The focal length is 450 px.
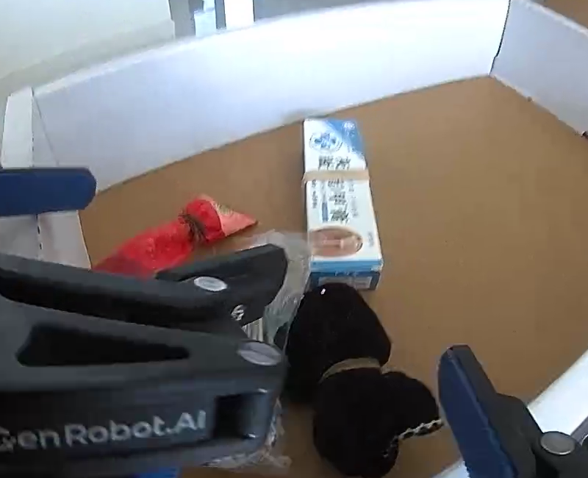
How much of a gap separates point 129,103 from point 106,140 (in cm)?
3.2

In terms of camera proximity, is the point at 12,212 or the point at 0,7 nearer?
the point at 12,212

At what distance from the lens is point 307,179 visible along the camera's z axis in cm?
28.4

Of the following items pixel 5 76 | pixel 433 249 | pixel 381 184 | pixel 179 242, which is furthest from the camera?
pixel 5 76

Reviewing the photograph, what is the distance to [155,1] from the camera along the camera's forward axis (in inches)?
64.86

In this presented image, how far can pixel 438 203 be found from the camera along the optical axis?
1.001 ft

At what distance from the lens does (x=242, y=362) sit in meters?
0.072

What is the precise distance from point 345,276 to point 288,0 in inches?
98.92

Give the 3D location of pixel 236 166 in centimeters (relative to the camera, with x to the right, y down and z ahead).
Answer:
(-4.3, -5.4, 33.2)

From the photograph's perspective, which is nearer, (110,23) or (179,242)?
(179,242)

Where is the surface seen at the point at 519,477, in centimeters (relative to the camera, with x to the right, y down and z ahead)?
(4.0, 4.3, 6.6)

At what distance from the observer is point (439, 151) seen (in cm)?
34.6

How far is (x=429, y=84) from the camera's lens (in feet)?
1.374

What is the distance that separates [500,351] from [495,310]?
0.027 meters

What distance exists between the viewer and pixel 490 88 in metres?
0.424

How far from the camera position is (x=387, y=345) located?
0.206 m

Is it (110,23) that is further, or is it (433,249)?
(110,23)

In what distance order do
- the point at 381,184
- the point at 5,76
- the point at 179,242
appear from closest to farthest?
the point at 179,242 → the point at 381,184 → the point at 5,76

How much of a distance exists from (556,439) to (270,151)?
0.300m

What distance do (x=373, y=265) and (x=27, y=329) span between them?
0.197m

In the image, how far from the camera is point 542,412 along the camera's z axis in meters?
0.105

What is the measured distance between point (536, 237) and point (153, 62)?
286 mm

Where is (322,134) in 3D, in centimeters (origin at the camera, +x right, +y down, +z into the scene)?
(2.0, -7.3, 31.4)
